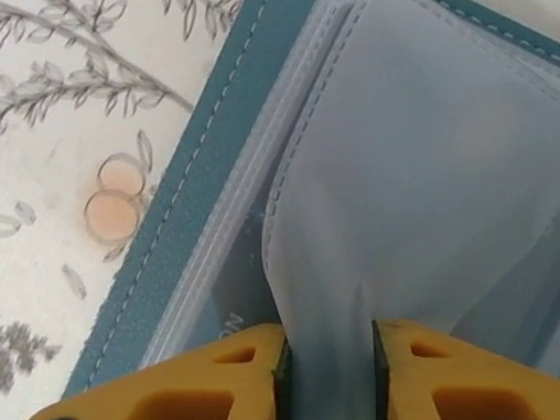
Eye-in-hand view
For the longest reach from an image edge to the frosted plastic sleeve at pixel (449, 166), should the arm enter from the right or left edge?
Answer: left
In photo terms, if a rope tied to the frosted plastic sleeve at pixel (449, 166) is pulled leftwards, does the frosted plastic sleeve at pixel (449, 166) move toward the centre or away from the centre?
Answer: toward the centre
